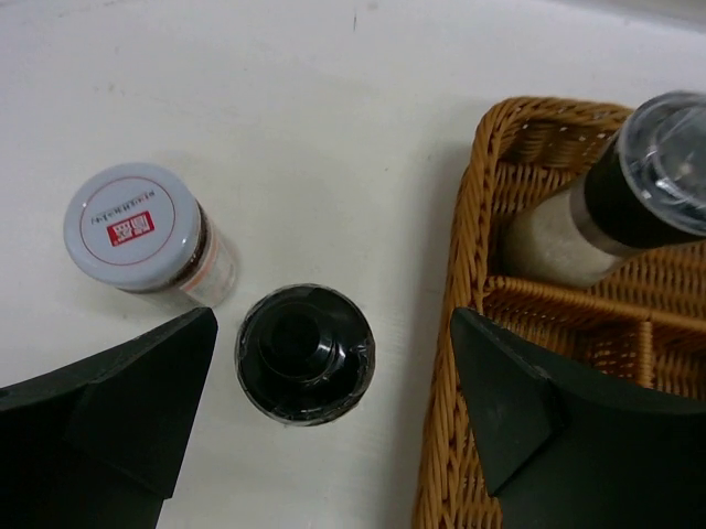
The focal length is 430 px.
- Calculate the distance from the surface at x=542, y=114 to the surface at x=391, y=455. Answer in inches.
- Around 9.1 in
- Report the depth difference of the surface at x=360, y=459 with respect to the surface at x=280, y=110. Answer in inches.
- Around -2.4 in
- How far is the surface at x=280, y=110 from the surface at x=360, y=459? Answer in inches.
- Around 9.9 in
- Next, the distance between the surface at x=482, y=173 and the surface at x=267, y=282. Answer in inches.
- Around 6.0 in
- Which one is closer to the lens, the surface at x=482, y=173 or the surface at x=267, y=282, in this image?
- The surface at x=482, y=173
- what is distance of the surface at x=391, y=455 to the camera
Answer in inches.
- Around 10.5 in
